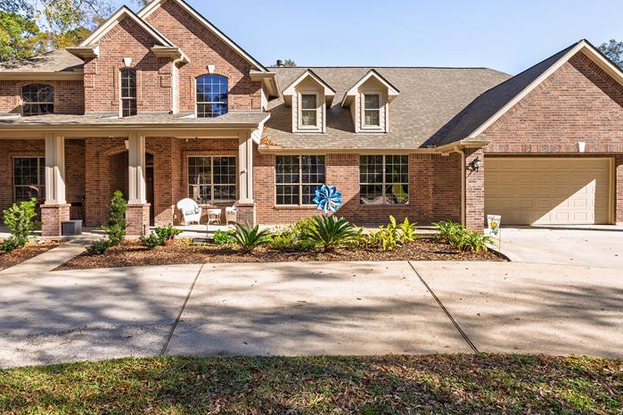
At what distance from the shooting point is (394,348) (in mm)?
4585

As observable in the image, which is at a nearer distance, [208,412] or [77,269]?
[208,412]

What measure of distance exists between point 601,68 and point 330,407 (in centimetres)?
1454

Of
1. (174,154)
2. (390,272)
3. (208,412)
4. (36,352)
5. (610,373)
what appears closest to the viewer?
(208,412)

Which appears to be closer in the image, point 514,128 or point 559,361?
point 559,361

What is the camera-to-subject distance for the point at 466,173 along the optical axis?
42.9 feet

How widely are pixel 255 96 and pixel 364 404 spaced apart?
14.0 meters

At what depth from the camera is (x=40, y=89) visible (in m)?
16.2

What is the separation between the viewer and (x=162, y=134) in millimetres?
13046

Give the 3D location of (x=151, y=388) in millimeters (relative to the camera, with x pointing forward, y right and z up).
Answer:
(3662, -1369, -1537)

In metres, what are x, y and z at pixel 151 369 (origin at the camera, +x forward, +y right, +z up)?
(4.07, -1.52, -1.53)

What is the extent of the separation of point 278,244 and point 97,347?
6.14m

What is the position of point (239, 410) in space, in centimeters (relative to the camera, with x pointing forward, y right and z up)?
(333, -56, -156)

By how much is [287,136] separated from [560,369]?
13725 millimetres

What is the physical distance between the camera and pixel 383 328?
5229 mm

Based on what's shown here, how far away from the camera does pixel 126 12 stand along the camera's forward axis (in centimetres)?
1484

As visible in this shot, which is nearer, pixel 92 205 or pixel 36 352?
pixel 36 352

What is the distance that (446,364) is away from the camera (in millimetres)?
4102

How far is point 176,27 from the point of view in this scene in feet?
52.3

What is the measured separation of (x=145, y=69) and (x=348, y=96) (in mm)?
7812

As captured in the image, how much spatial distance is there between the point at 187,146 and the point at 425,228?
954 centimetres

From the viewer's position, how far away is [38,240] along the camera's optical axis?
40.1 ft

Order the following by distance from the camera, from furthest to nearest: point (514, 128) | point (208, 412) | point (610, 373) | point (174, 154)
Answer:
point (174, 154), point (514, 128), point (610, 373), point (208, 412)
